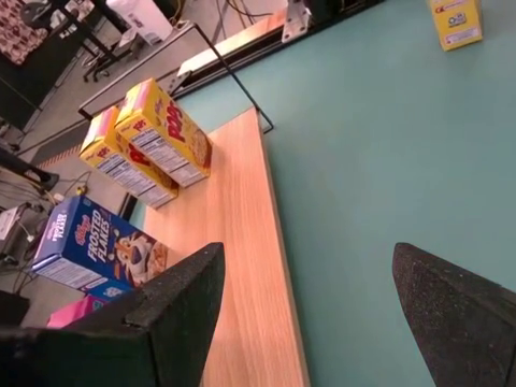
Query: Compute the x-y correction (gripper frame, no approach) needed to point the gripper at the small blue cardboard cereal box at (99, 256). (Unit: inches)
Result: Move the gripper 7.1 in left and 4.2 in down.
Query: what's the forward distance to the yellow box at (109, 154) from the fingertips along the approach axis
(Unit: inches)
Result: Estimated 11.6 in.
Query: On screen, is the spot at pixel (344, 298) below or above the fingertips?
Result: The spot at pixel (344, 298) appears below the fingertips in the image.
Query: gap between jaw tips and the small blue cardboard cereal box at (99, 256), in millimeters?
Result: 282 mm, roughly.
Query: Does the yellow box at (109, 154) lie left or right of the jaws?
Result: Pretty sure it's left.
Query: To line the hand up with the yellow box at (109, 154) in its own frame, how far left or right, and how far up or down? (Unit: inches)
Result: To center the yellow box at (109, 154) on the tool axis, the gripper moves 8.1 in left and 1.4 in down.
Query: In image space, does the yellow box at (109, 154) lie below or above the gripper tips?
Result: The yellow box at (109, 154) appears above the gripper tips in the camera image.
